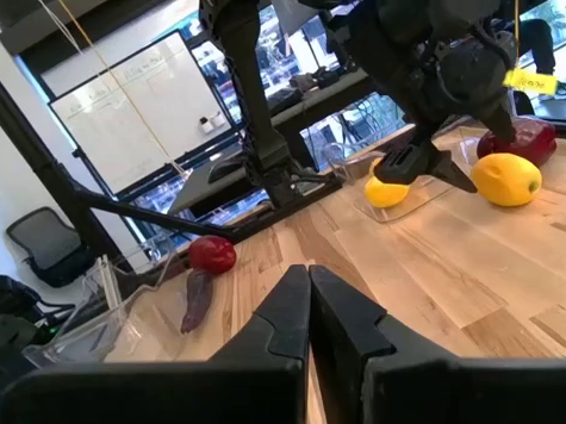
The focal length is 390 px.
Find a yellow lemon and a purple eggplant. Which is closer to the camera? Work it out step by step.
Yellow lemon: at (384, 194), depth ≈ 54.5 cm
Purple eggplant: at (199, 278), depth ≈ 64.4 cm
Depths: 54.5 < 64.4
Answer: yellow lemon
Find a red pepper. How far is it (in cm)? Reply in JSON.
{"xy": [535, 144], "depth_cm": 44.6}
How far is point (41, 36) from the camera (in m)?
3.16
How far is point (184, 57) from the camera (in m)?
3.04
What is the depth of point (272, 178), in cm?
74.6
